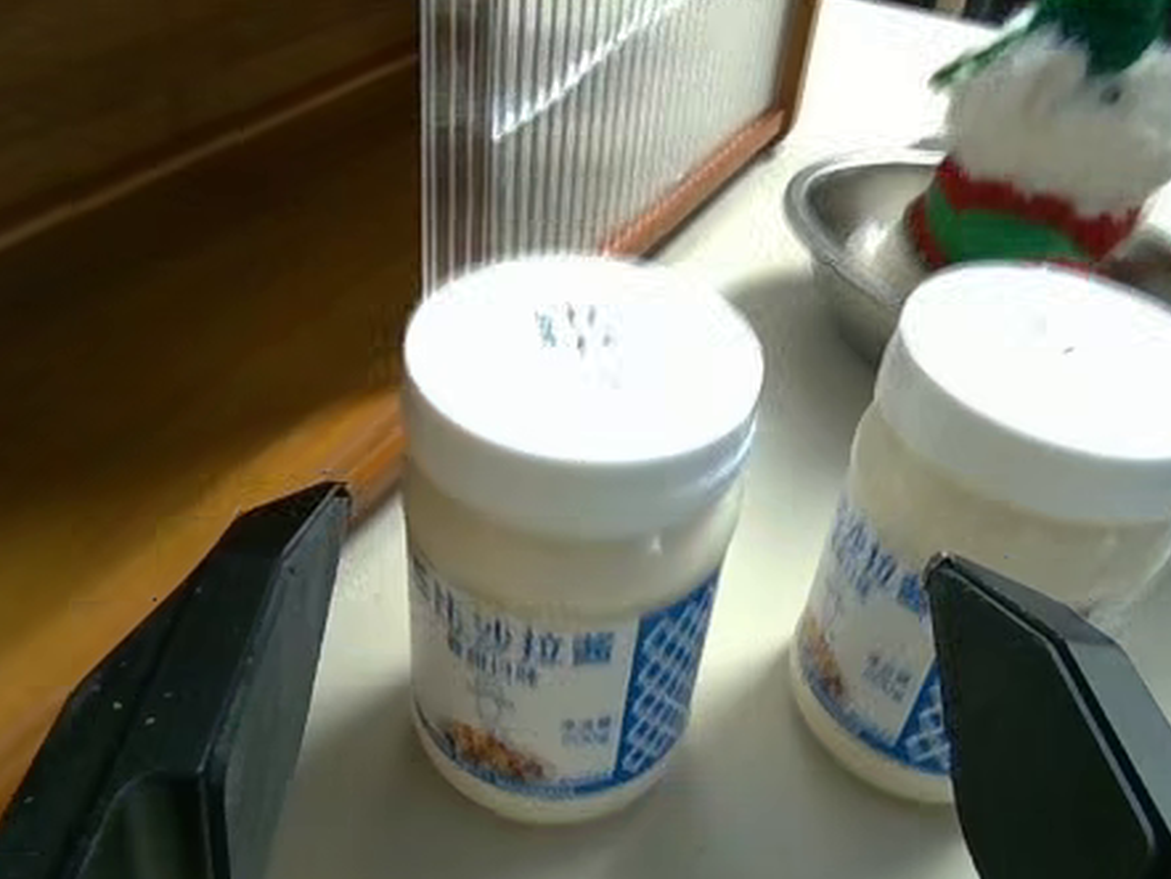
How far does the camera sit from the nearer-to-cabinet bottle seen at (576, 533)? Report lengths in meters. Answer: Around 0.153 meters.
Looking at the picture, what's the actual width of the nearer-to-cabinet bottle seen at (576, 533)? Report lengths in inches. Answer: Roughly 2.1 inches.
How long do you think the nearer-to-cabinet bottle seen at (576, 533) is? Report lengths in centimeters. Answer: Around 10.3 centimeters long.
